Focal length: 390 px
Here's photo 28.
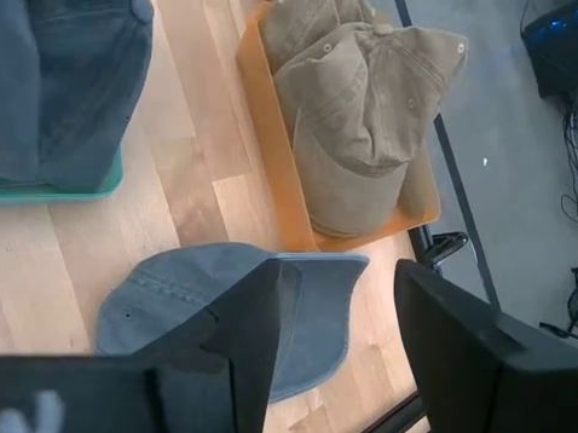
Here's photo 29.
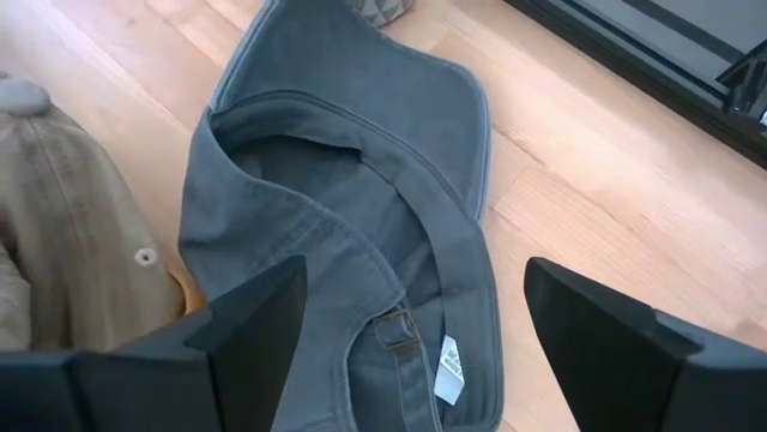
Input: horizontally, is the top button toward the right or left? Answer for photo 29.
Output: Left.
